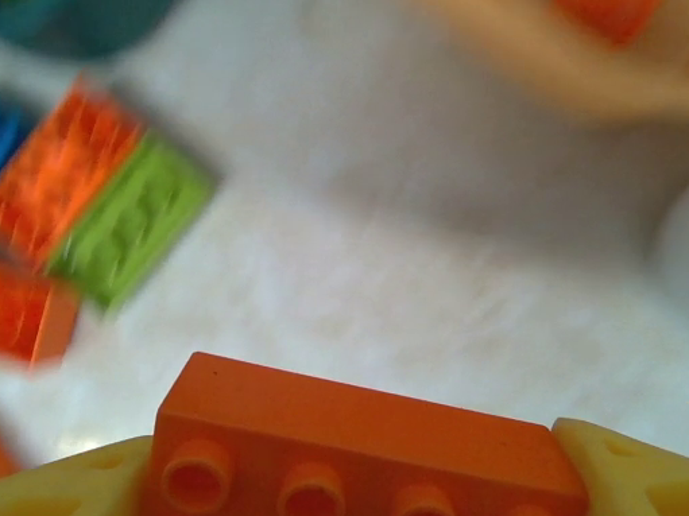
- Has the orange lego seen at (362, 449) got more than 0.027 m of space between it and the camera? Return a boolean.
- True
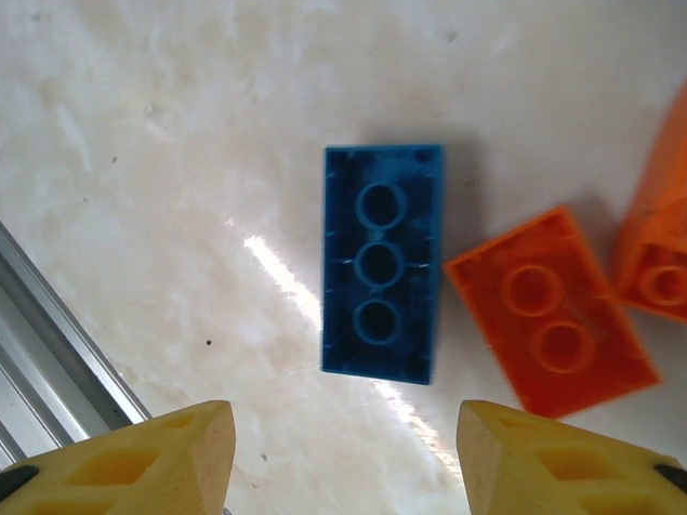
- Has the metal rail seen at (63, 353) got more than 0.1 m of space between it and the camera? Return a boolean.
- True
